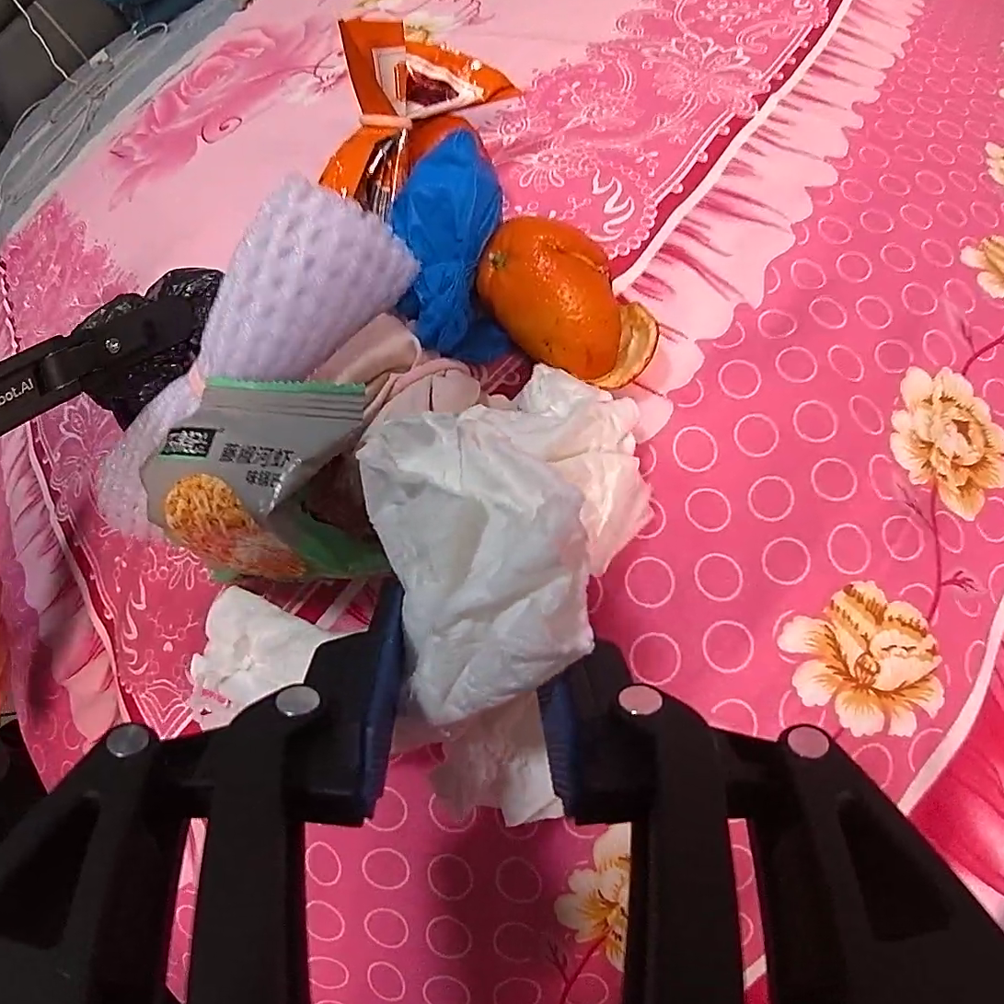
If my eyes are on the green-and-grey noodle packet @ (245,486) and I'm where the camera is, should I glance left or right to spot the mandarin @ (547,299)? right
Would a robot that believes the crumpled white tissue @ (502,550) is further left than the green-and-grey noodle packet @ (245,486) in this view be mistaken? yes
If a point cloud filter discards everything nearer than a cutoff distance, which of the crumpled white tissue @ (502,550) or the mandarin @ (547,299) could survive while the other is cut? the mandarin
